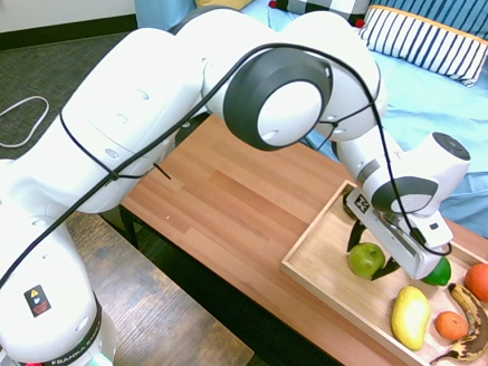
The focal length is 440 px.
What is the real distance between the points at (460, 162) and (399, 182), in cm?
10.7
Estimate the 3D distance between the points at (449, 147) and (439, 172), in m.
0.041
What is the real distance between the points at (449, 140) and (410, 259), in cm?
23.6
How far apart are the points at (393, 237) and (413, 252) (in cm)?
4.4
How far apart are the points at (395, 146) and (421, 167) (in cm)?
5.6
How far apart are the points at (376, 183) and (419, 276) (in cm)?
22.5
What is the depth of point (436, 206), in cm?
75.5
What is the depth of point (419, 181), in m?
0.683
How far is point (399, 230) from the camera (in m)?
0.817
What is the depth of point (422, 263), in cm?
77.0
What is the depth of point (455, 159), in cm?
68.8
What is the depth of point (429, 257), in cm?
75.8
